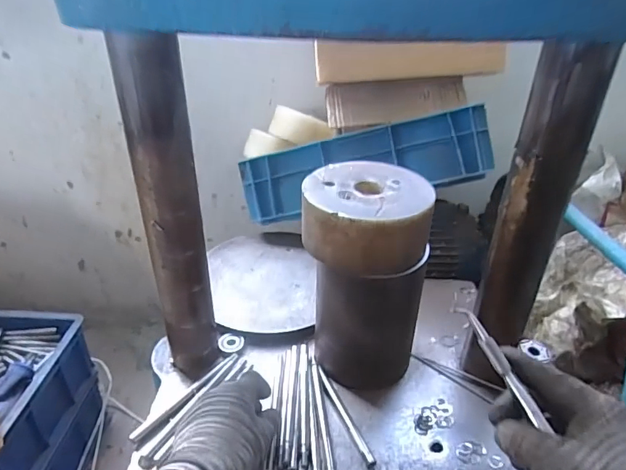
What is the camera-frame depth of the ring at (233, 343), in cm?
65.3
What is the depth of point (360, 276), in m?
0.518
